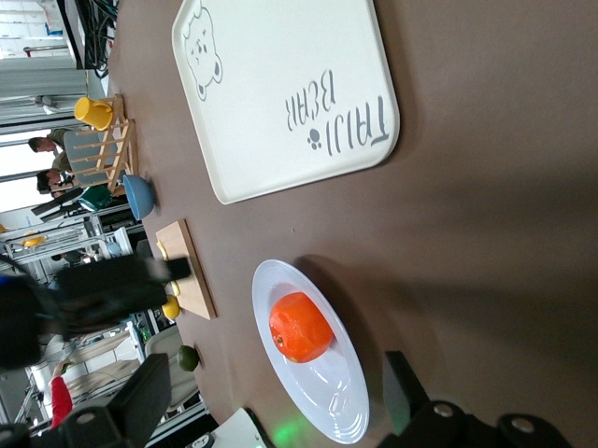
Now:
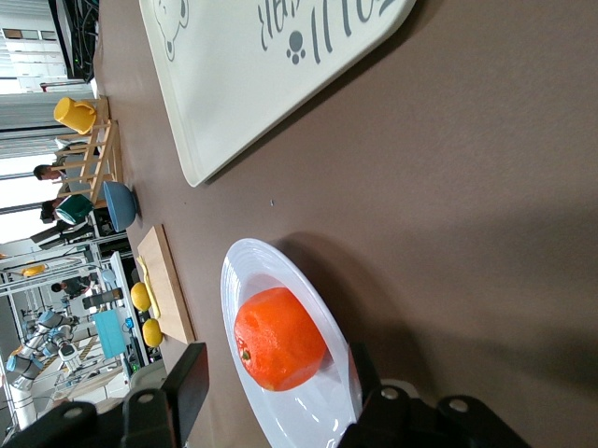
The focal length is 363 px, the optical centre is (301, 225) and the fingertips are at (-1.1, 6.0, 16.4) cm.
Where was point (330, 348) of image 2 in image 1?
[337, 337]
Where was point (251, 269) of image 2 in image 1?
[278, 279]
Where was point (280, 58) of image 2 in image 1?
[302, 140]
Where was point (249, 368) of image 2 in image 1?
[281, 348]
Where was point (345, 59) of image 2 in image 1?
[349, 162]
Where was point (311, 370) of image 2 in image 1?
[323, 349]
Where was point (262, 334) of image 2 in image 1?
[291, 327]
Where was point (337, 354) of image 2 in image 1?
[342, 340]
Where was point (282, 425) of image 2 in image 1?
[301, 385]
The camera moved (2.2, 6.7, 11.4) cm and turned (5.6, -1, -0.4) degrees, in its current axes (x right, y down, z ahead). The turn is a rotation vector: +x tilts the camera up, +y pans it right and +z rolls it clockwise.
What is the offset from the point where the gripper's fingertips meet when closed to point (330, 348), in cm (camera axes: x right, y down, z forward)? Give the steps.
Same point in image 1: (337, 337)
Lens distortion: small
Without the rotation = (337, 337) rotated by (-5.6, 1, 0.4) degrees = (344, 378)
Disparity in y = 378 - 348 = 30 px
Pixels from centre = 378 - 225 = 153 px
Depth = (focal length · move down - pixels from centre · move ahead) / disparity = (363 · 6.7 - 153 · 11.4) / 30 = (2432.1 - 1744.2) / 30 = 687.9 / 30 = 22.9 cm
Right of the camera = (x - centre x) · depth / focal length = (330 - 301) · 22.9 / 363 = 1.8 cm
Down from the camera = (y - centre y) · depth / focal length = (348 - 225) · 22.9 / 363 = 7.8 cm
From the fingertips = (right, down, depth) - fingertips = (1.8, 7.8, 22.9) - (-1.1, 6.0, 16.4) = (2.9, 1.8, 6.5) cm
Between the fingers? no
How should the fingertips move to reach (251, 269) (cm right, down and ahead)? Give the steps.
Same point in image 1: (278, 279)
Lens distortion: small
Without the rotation = (278, 279) rotated by (-5.6, 1, 0.4) degrees = (283, 316)
Disparity in y = 316 - 269 = 47 px
Pixels from centre = 316 - 225 = 91 px
Depth = (focal length · move down - pixels from centre · move ahead) / disparity = (363 · 6.7 - 91 · 11.4) / 47 = (2432.1 - 1037.4) / 47 = 1394.7 / 47 = 29.7 cm
Right of the camera = (x - centre x) · depth / focal length = (251 - 301) · 29.7 / 363 = -4.1 cm
Down from the camera = (y - centre y) · depth / focal length = (269 - 225) · 29.7 / 363 = 3.6 cm
From the fingertips = (right, down, depth) - fingertips = (-4.1, 3.6, 29.7) - (-1.1, 6.0, 16.4) = (-3.0, -2.4, 13.3) cm
Between the fingers? no
